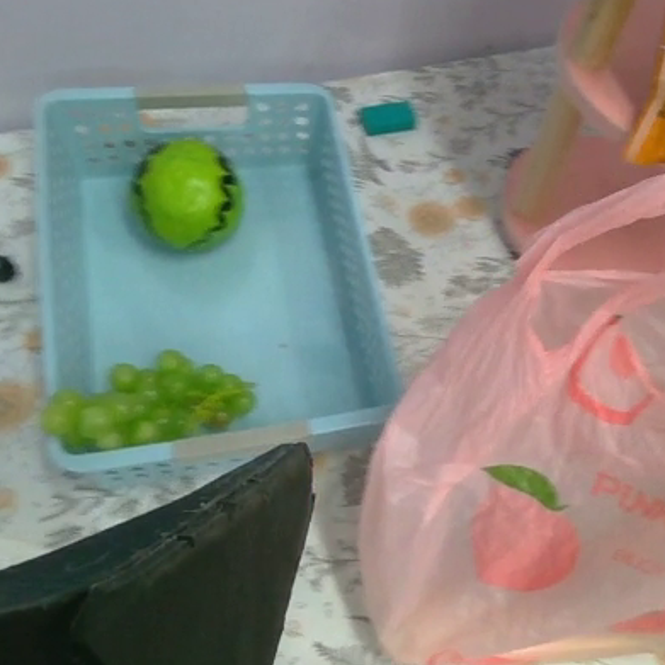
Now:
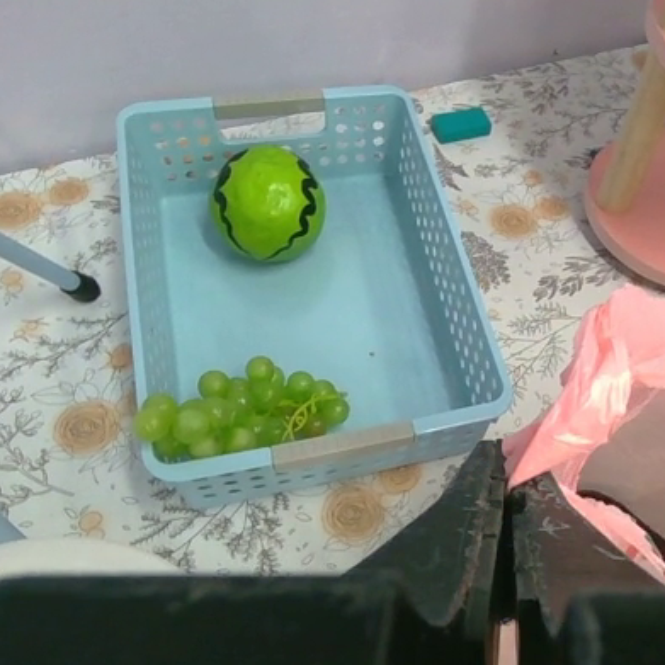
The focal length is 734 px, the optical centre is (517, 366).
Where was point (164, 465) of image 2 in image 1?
[69, 455]
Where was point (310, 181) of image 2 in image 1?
[229, 177]
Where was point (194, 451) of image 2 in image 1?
[99, 444]
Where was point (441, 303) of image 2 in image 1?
[352, 300]
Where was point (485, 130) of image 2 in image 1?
[411, 124]
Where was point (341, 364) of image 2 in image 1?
[253, 354]
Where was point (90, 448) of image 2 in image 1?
[5, 426]
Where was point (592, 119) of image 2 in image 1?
[518, 118]
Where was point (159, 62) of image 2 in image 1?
[82, 44]
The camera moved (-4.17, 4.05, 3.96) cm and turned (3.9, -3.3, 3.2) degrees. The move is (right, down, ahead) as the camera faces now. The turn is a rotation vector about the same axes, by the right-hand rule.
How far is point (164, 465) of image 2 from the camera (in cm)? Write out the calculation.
Same point in image 1: (69, 455)
Lens distortion: small
With the camera's turn undone = (69, 455) rotated by (-3.9, 3.3, -3.2) degrees = (127, 526)
Parallax in y = 526 − 465 = 61 px
Pixels from centre = 526 − 366 = 160 px
Depth = (focal length × move down − pixels from centre × move ahead) / parallax = (734 × 4.05 − 160 × 3.96) / 61 = (2972.7 − 633.6) / 61 = 2339.1 / 61 = 38.3 cm
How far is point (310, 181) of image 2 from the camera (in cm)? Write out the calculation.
Same point in image 1: (229, 177)
Lens distortion: small
With the camera's turn undone = (229, 177) rotated by (-3.9, 3.3, -3.2) degrees = (272, 247)
Parallax in y = 247 − 181 = 66 px
Pixels from centre = 247 − 366 = -119 px
Depth = (focal length × move down − pixels from centre × move ahead) / parallax = (734 × 4.05 − (-119) × 3.96) / 66 = (2972.7 − (-471.24)) / 66 = 3443.94 / 66 = 52.2 cm
